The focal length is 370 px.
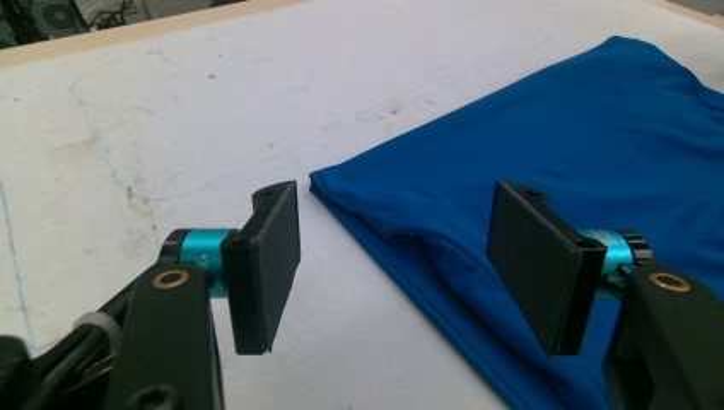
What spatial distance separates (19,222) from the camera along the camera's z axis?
19.6cm

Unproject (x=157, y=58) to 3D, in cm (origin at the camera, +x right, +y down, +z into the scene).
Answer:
(-17.3, -12.4, 31.1)

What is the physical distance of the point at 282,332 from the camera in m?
0.166

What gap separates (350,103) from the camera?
11.20 inches

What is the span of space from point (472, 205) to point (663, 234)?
0.113 meters

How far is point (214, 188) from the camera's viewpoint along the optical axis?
8.65 inches

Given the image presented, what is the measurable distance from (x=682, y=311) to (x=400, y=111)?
0.238 metres

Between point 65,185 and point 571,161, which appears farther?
point 571,161

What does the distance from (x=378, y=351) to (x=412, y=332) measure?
1.8cm

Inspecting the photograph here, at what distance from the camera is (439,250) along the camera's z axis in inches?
7.30

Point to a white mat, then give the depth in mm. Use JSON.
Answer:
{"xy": [173, 128], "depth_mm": 253}

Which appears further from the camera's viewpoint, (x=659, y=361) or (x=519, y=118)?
(x=519, y=118)

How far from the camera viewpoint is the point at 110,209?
0.205m

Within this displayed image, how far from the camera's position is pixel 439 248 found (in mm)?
185

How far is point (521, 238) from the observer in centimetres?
9.4

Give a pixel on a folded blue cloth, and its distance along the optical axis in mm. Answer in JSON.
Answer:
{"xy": [583, 163], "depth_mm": 249}

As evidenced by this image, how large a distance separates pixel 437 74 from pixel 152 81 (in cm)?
23.3

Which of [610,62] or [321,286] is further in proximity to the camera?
[610,62]

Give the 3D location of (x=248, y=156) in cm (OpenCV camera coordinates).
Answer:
(-7.4, -3.2, 24.0)
